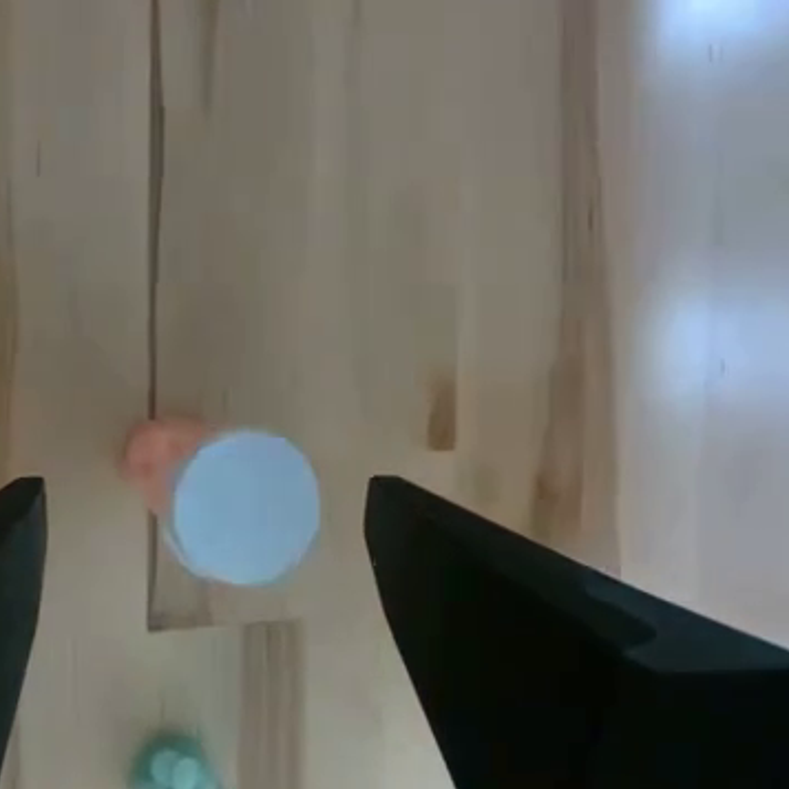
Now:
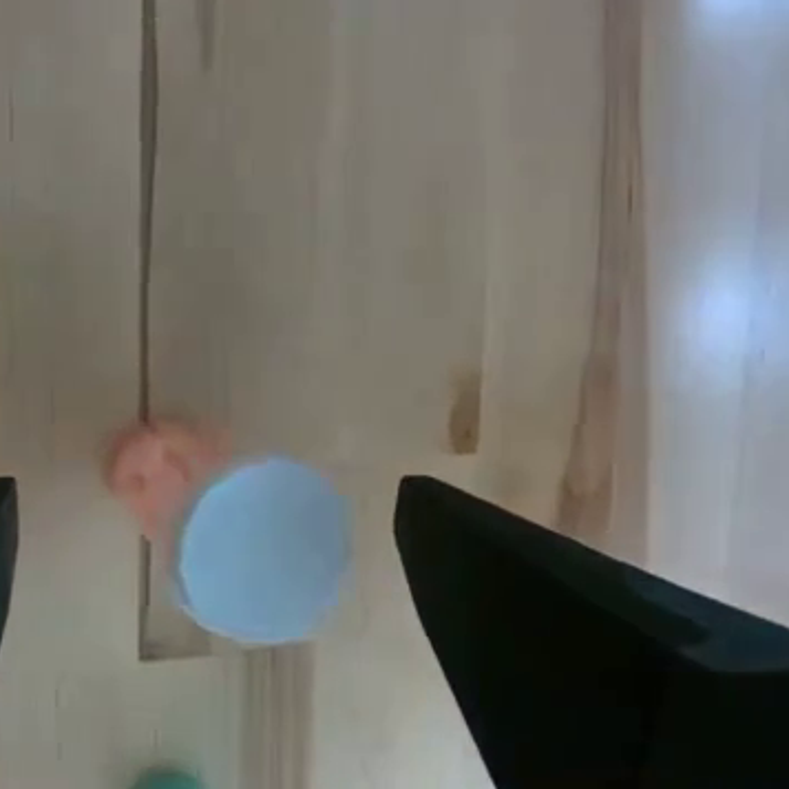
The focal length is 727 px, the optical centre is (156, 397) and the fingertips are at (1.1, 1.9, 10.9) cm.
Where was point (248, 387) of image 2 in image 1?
[244, 387]
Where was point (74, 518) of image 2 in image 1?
[93, 500]
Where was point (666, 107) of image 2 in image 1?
[623, 140]
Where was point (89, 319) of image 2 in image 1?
[104, 328]
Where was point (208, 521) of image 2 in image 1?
[201, 486]
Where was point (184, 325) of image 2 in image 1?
[187, 332]
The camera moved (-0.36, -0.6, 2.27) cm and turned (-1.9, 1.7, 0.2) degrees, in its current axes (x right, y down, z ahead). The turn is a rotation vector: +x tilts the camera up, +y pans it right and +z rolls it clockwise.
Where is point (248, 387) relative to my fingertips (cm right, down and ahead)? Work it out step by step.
In image 1: (244, 387)
Lens distortion: small
With the camera's turn undone = (244, 387) rotated by (1.9, -1.7, -0.2) degrees = (222, 363)
Shift in x = 222 - 248 = -26 px
Pixels from centre = 222 - 156 = 66 px
Depth = (focal length * move right - pixels from centre * move ahead) / shift = (727 * (-0.36) - 66 * 2.27) / (-26) = (-261.72 - 149.82) / (-26) = -411.54 / (-26) = 15.8 cm
Right of the camera = (x - centre x) * depth / focal length = (248 - 156) * 15.8 / 727 = 2.0 cm
Down from the camera = (y - centre y) * depth / focal length = (387 - 397) * 15.8 / 727 = -0.2 cm
Offset = (right, down, depth) - fingertips = (2.0, -0.2, 15.8) - (1.1, 1.9, 10.9) = (0.9, -2.1, 4.9) cm
Between the fingers? no
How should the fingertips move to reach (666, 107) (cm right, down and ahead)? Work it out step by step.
In image 1: (623, 140)
Lens distortion: small
With the camera's turn undone = (623, 140) rotated by (1.9, -1.7, -0.2) degrees = (598, 116)
Shift in x = 598 - 666 = -68 px
Pixels from centre = 598 - 156 = 442 px
Depth = (focal length * move right - pixels from centre * move ahead) / shift = (727 * (-0.36) - 442 * 2.27) / (-68) = (-261.72 - 1003.34) / (-68) = -1265.06 / (-68) = 18.6 cm
Right of the camera: about 13.3 cm
Down from the camera: about -7.5 cm
Offset = (right, down, depth) - fingertips = (13.3, -7.5, 18.6) - (1.1, 1.9, 10.9) = (12.2, -9.4, 7.7) cm
Between the fingers? no
